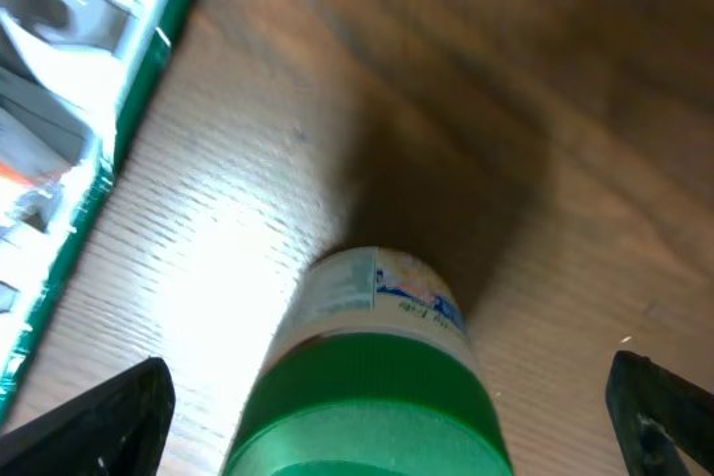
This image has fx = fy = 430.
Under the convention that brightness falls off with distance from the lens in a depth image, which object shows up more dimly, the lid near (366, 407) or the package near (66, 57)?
The package

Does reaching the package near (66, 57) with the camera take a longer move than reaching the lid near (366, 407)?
Yes

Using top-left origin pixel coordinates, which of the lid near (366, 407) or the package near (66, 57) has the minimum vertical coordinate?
The package

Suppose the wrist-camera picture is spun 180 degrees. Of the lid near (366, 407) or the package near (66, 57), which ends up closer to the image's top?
The lid

